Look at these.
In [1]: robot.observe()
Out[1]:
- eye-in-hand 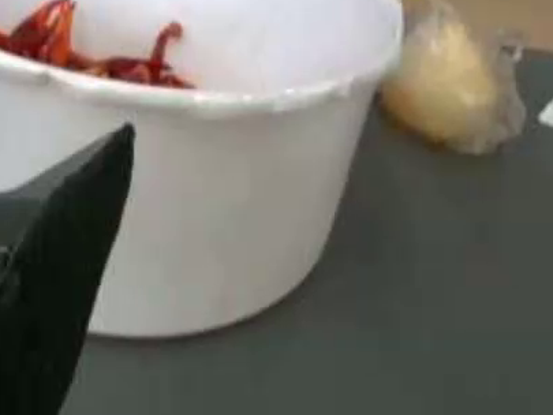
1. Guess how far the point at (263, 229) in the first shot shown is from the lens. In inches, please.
10.1 inches
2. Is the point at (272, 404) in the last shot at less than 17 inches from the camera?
yes
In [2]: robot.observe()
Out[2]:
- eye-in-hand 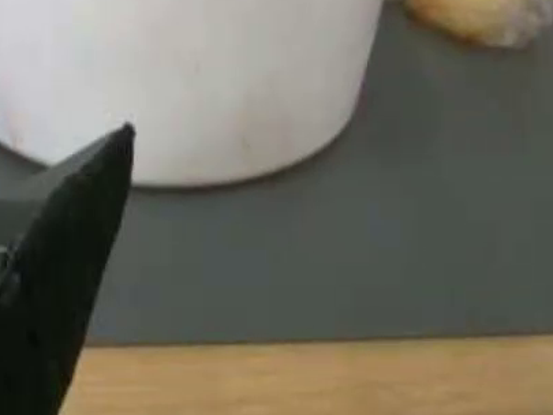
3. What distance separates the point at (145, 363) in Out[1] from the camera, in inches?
10.3 inches
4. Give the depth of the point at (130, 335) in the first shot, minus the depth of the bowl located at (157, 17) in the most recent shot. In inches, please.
1.9 inches
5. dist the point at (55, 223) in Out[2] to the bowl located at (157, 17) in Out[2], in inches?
4.9 inches
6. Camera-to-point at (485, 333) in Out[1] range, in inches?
11.8 inches
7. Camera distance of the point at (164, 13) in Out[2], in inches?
8.5 inches
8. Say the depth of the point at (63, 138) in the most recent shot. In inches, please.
9.7 inches
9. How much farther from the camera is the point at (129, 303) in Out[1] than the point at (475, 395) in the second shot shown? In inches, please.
2.4 inches
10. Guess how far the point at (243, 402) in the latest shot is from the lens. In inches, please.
7.5 inches
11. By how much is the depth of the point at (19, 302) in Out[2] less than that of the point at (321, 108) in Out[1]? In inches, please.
5.8 inches
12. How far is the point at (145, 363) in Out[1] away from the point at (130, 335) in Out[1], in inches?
0.4 inches
